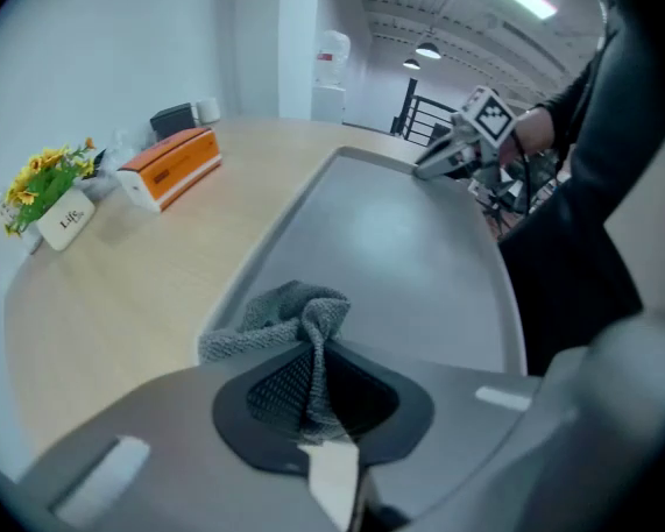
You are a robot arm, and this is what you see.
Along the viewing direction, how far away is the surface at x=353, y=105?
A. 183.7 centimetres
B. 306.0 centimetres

B.

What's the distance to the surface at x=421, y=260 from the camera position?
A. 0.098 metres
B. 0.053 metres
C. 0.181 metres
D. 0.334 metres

C.

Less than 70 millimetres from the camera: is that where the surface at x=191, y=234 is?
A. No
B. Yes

A.

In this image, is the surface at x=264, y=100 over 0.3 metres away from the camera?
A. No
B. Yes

B.

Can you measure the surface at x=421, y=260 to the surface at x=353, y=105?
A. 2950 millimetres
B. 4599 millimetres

B.

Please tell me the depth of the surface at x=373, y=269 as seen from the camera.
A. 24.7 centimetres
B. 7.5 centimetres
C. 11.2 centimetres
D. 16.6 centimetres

D.

